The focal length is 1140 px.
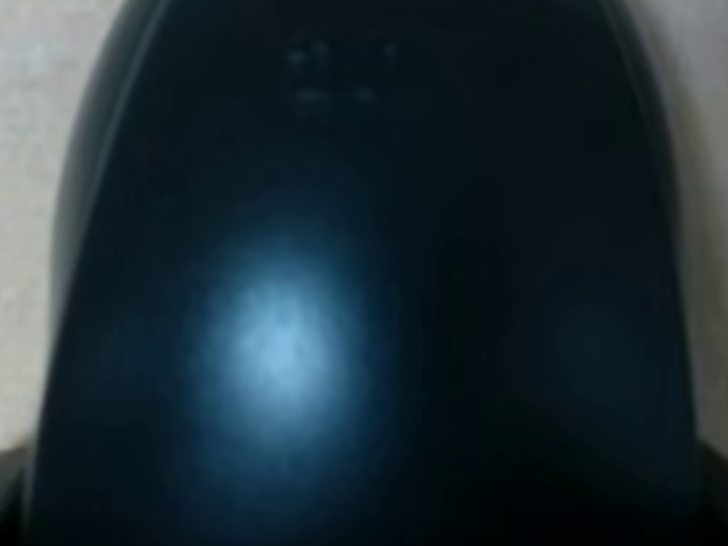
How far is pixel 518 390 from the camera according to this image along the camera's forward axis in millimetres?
89

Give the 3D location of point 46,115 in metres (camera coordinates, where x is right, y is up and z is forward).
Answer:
(-0.032, 0.016, 0.114)

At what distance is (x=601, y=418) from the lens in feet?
0.30

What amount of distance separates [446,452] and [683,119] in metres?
0.05

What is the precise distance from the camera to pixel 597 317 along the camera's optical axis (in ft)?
0.30

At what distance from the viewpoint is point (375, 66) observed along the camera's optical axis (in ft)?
0.29

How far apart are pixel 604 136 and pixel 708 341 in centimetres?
3.9

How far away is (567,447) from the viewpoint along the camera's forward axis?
0.295 ft

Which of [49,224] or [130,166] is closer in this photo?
[130,166]

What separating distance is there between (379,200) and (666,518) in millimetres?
34

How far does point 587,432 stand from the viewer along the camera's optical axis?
0.09 m

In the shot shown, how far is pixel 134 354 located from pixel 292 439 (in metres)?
0.01

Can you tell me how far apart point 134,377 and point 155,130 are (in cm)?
2.0

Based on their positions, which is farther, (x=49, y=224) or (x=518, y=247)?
(x=49, y=224)

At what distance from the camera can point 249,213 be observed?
0.290 feet

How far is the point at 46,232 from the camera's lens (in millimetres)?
117

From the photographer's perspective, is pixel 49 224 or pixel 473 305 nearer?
pixel 473 305

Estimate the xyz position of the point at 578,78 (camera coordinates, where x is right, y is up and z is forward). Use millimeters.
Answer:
(17, 16, 95)

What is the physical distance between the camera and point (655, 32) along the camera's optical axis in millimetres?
115

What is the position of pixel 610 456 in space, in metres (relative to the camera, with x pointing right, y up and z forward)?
(0.019, -0.014, 0.091)

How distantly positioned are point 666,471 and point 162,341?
0.134 feet
